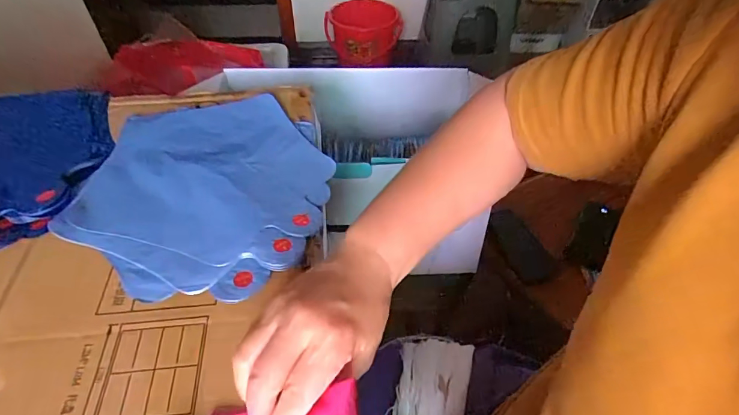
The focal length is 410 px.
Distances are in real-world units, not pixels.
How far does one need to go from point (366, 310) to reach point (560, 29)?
243.3cm

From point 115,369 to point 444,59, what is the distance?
7.022 ft

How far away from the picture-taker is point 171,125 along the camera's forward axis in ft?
1.556

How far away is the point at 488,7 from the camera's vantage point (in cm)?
191.8

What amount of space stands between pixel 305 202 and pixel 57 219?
0.723 feet

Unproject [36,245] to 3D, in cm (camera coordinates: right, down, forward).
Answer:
(-28.9, 3.3, 35.9)

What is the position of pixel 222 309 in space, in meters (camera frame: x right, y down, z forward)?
(-0.116, 0.080, 0.325)

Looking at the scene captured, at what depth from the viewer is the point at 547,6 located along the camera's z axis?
6.854ft

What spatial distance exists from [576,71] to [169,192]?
0.363m

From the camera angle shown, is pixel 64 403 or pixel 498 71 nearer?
pixel 64 403

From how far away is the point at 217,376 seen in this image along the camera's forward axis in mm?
293

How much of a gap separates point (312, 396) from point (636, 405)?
6.39 inches

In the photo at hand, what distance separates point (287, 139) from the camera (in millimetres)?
462

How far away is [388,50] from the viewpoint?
7.023ft

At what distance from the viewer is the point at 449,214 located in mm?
336

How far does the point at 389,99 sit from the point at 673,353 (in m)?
0.689

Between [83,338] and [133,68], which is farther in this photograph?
[133,68]

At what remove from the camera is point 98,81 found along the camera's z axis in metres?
1.064

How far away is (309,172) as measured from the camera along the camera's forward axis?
423 millimetres

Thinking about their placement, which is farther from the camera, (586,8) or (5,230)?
(586,8)

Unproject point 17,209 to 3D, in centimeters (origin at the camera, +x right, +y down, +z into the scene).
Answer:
(-31.7, 0.2, 37.3)

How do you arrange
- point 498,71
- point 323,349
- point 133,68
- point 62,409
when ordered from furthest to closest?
1. point 498,71
2. point 133,68
3. point 62,409
4. point 323,349

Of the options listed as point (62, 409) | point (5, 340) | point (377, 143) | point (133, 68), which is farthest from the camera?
point (133, 68)
